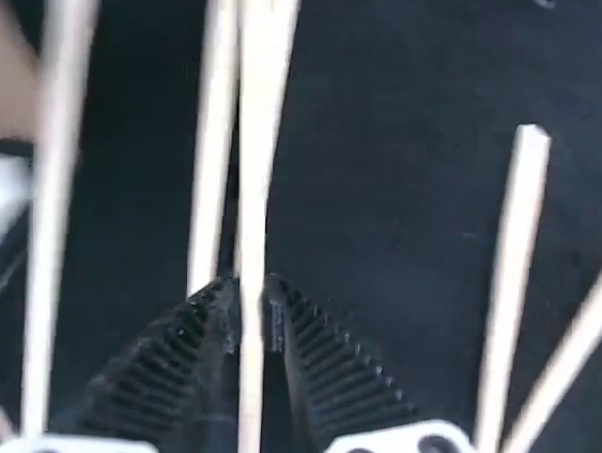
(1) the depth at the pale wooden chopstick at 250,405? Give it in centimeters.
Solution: Around 13.2 cm
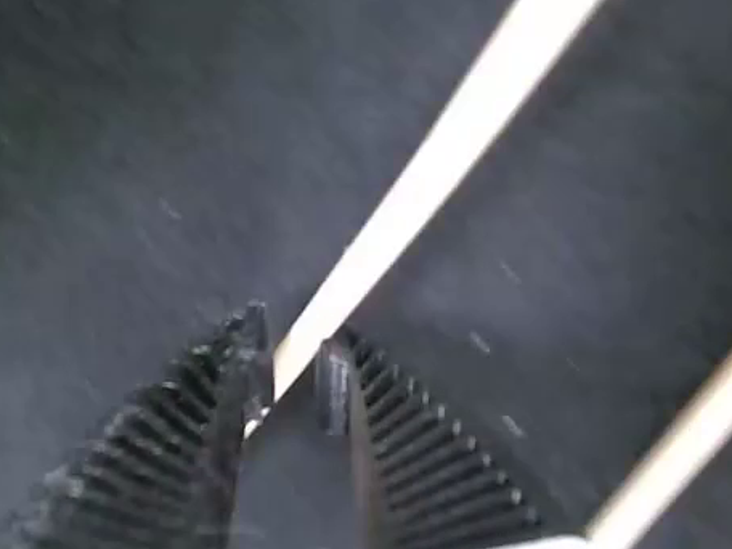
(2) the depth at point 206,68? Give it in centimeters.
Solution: Around 11.3 cm
